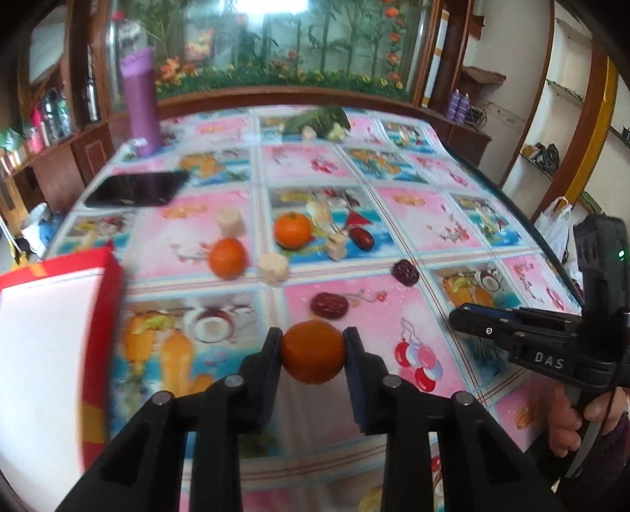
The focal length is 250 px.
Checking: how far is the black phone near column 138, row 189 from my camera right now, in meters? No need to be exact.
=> 0.26
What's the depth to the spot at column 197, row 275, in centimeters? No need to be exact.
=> 19
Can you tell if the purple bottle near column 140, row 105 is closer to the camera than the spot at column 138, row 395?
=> no
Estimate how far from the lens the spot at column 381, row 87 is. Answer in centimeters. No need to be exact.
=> 114
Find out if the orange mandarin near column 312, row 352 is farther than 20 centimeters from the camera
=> no
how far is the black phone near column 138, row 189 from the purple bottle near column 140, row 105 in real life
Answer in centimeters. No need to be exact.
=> 20
